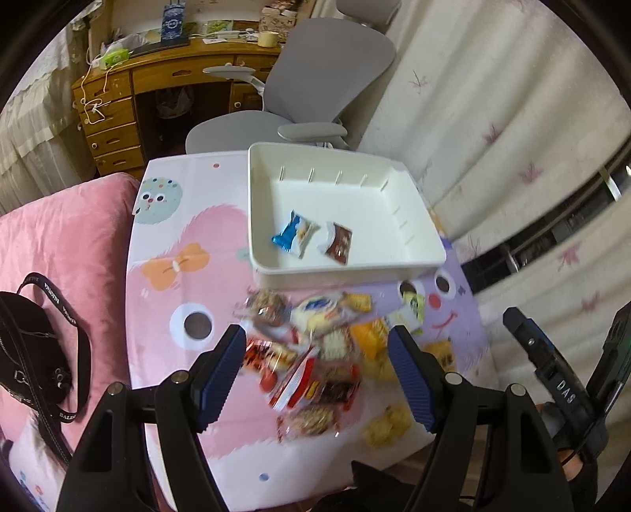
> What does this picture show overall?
Robot grippers reach over a cartoon-patterned table holding a white bin and a pile of packaged snacks, with a chair and a wooden desk behind.
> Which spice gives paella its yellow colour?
Saffron
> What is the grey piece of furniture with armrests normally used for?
It is normally used for sitting on, such as while working at a desk.
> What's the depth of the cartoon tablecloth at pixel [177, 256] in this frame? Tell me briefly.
Around 13.9 in.
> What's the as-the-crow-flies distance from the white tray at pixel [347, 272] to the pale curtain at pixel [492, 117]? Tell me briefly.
Roughly 18.1 in in a straight line.
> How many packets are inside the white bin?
There are two packets inside the white bin.
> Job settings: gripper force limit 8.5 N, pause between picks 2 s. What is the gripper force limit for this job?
8.5 N
